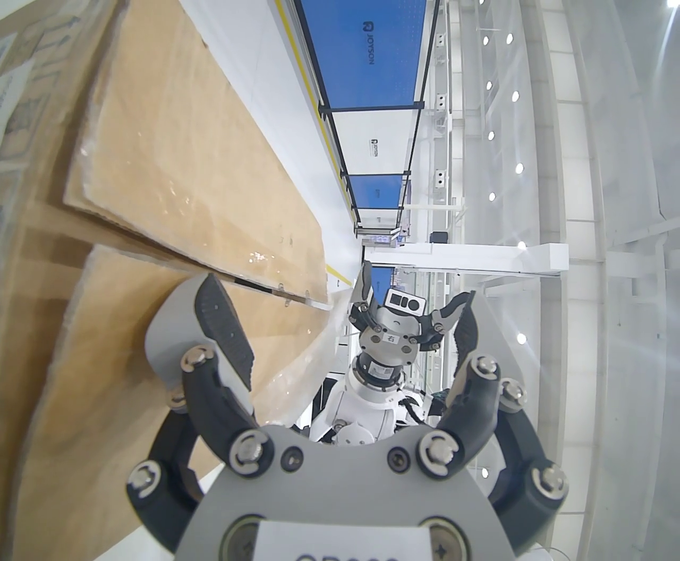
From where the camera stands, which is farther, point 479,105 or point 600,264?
point 479,105

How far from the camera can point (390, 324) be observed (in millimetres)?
305

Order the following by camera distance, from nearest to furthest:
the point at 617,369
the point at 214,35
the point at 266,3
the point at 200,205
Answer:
the point at 200,205, the point at 214,35, the point at 266,3, the point at 617,369

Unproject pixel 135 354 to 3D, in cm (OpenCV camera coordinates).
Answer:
(-7.5, 2.6, 8.6)

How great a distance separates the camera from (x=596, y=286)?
4.643m

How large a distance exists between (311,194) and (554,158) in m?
5.371

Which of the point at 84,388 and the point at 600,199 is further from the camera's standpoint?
the point at 600,199

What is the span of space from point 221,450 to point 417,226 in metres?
6.575

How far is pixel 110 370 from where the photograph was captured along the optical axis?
3.09 inches

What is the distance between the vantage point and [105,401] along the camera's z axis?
7.8cm

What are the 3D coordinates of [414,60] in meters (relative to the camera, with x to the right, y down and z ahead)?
(0.592, -1.941, 2.144)

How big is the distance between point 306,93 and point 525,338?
6.240 metres

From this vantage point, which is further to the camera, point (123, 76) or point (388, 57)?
point (388, 57)

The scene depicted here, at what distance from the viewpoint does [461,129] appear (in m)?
6.194

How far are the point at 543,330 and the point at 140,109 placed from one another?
22.450 feet

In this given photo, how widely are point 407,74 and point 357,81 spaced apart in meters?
0.477

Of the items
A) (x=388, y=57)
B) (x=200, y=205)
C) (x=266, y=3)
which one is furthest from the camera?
(x=388, y=57)

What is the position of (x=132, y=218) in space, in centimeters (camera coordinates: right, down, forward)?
(-7.2, -2.1, 8.1)

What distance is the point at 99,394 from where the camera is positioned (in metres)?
0.076

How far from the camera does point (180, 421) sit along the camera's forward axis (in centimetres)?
7.5

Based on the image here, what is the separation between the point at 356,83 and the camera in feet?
7.976

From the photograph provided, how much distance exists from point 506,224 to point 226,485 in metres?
7.119

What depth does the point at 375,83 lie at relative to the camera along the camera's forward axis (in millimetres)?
2415
